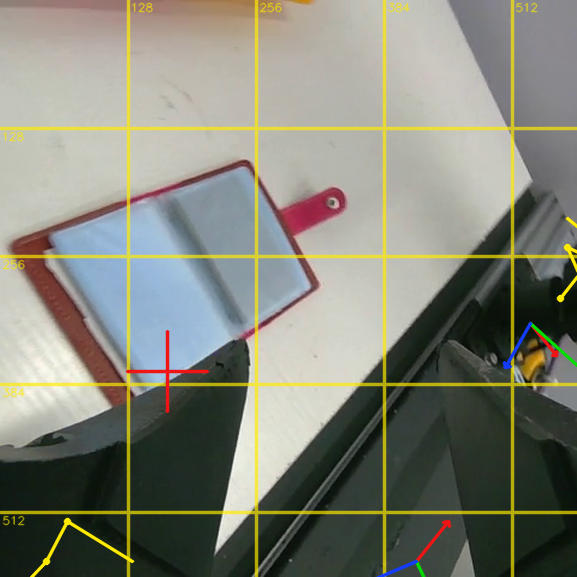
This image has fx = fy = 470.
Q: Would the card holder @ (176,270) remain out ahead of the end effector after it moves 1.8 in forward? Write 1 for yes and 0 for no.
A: 1
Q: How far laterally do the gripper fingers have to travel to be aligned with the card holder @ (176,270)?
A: left 3.7 in
